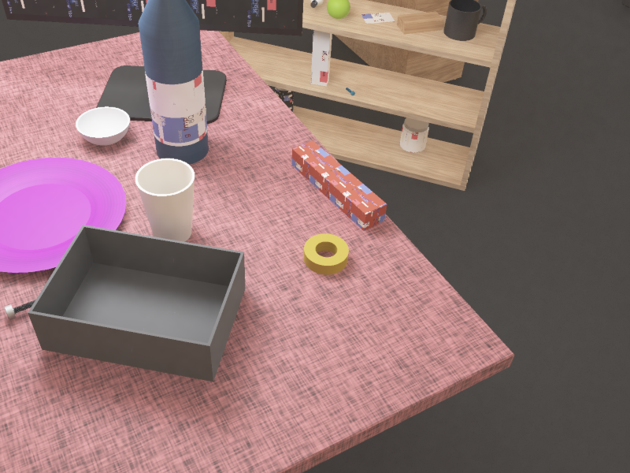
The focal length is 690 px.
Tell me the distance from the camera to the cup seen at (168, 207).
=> 949 millimetres
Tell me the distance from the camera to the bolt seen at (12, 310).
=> 893 millimetres
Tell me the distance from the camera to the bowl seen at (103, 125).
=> 1202 millimetres
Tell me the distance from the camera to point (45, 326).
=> 835 millimetres
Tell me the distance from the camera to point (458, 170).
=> 2198 millimetres
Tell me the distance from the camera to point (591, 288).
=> 1887 millimetres
